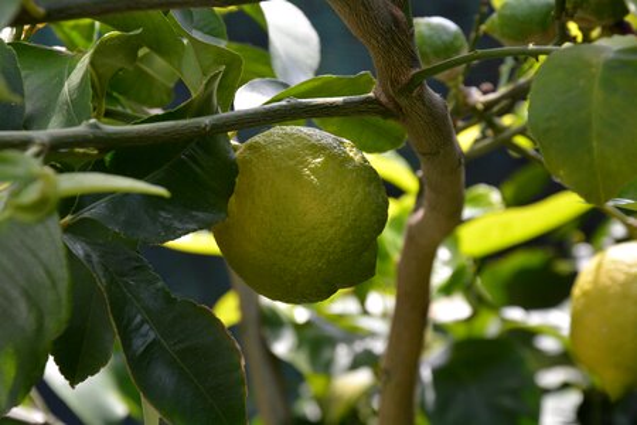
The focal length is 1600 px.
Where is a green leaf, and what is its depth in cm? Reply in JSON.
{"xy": [179, 176], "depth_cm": 66.2}
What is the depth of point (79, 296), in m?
0.703
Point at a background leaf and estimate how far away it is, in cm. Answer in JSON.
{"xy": [84, 329], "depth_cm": 70.0}
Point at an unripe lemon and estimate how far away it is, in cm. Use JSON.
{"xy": [302, 216], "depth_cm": 68.1}
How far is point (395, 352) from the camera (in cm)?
97.4
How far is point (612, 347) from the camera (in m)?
0.941
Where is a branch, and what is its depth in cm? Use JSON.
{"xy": [474, 58], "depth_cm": 62.6}
